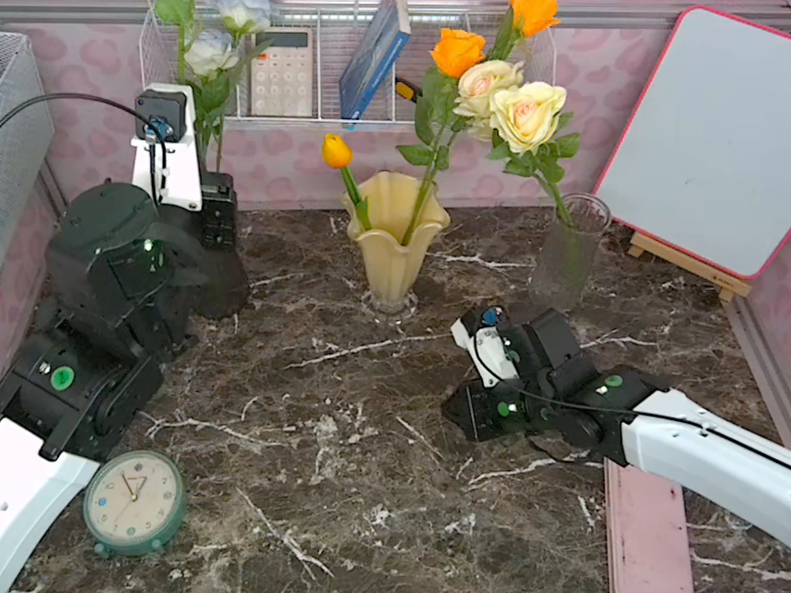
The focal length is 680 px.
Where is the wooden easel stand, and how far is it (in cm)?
(727, 286), 107.5 cm
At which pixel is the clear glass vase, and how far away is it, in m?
(580, 217), 1.002 m
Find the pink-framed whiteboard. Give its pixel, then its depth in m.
(725, 147), 0.926 m
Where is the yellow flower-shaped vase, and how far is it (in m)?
(390, 261), 0.940 m
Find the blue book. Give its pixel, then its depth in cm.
(371, 65), 91.3 cm
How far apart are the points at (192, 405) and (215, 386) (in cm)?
4.4
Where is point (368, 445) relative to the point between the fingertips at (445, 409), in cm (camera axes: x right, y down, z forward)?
-9.2, 7.0, 9.7
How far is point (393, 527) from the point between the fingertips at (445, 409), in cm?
17.0
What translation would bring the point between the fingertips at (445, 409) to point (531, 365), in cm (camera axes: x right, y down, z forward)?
6.2, -8.1, -17.1
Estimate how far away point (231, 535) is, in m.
0.867
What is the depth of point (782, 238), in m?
1.013
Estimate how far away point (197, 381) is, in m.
1.010
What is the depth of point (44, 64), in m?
1.054
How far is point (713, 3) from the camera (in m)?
0.972
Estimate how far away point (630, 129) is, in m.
1.062
